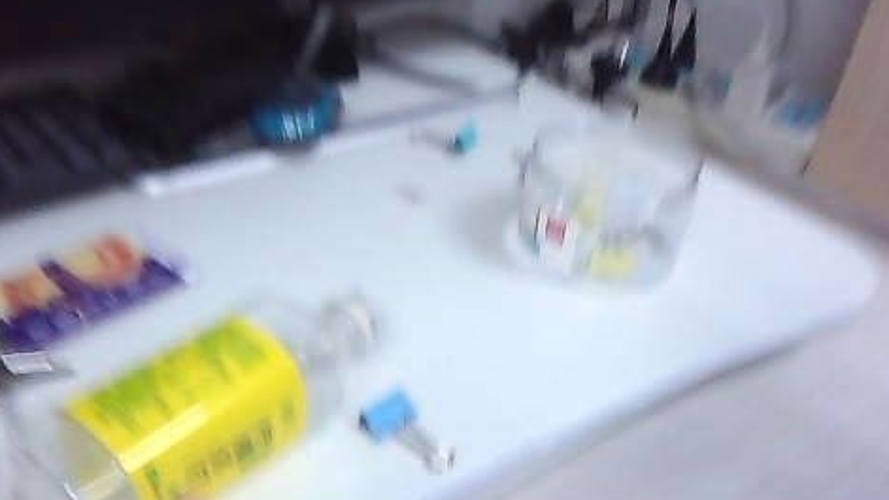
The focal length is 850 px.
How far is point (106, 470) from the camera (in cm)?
31.1
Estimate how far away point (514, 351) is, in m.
0.46
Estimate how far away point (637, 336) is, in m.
0.47
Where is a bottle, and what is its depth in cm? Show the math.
Location: (170, 433)
Edges: (172, 347), (243, 476)
Apparent size = √((243 − 172)² + (476 − 347)²) = 147 px
Actual size ≈ 6.1 cm
Distance = focal length × actual size ÷ apparent size = 850 × 6.1 ÷ 147 = 35.3 cm
